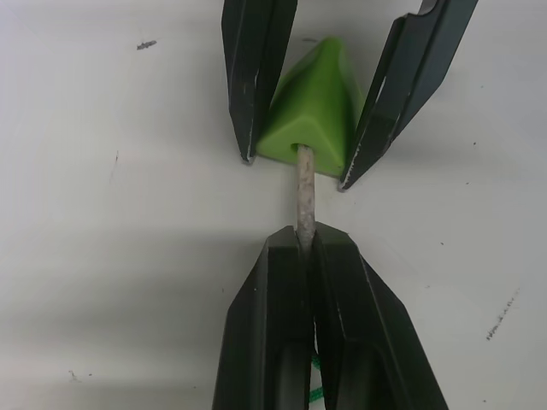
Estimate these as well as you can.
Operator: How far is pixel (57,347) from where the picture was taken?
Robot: 0.09 m, roughly.
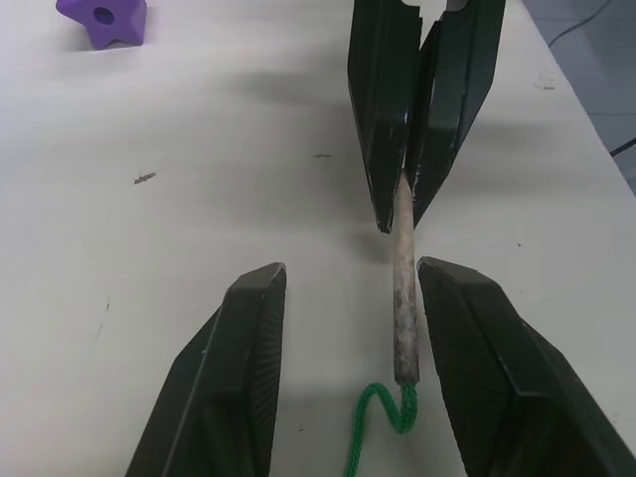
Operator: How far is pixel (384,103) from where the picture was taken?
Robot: 0.09 m, roughly.
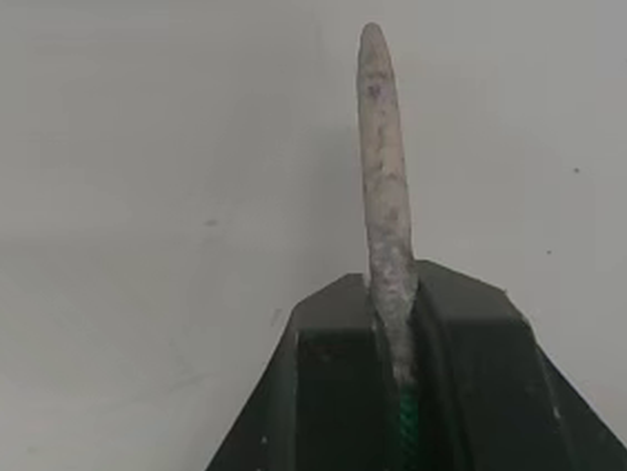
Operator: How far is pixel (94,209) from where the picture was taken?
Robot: 0.12 m, roughly.
